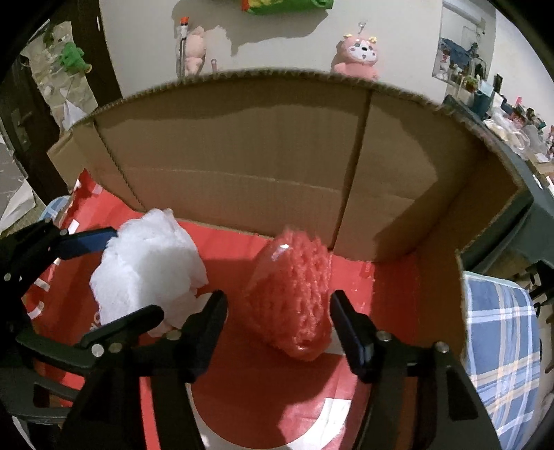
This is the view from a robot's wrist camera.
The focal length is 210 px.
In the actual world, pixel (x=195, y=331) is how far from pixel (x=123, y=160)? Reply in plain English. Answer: Measured point to point, pixel (x=195, y=331) and pixel (x=123, y=160) are 16.8 centimetres apart.
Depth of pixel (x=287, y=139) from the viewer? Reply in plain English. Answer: The z-distance from the camera to pixel (x=287, y=139) is 10.3 centimetres.
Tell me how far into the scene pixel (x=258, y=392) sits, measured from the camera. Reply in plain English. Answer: In this image, the depth of pixel (x=258, y=392) is roughly 12.2 centimetres.
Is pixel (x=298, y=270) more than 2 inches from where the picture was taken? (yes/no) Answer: Yes
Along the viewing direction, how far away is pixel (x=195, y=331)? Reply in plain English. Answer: In this image, the depth of pixel (x=195, y=331) is roughly 7.9 centimetres.
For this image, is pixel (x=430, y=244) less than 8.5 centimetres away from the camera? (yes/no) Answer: No
